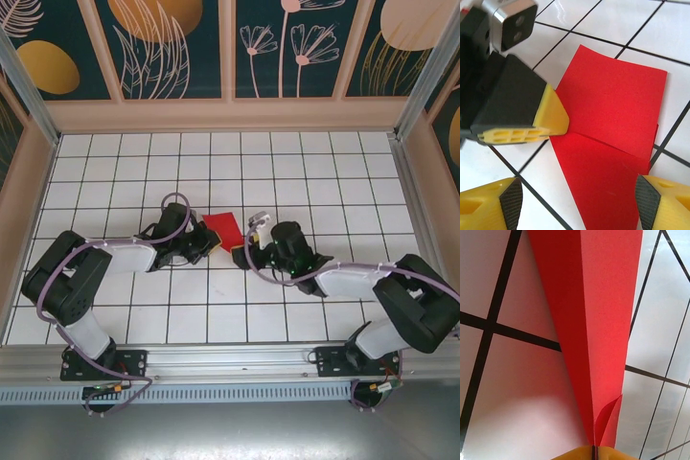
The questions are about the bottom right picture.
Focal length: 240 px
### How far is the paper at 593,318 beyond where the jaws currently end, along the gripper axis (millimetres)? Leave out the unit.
42

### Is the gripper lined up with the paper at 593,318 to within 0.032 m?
nope

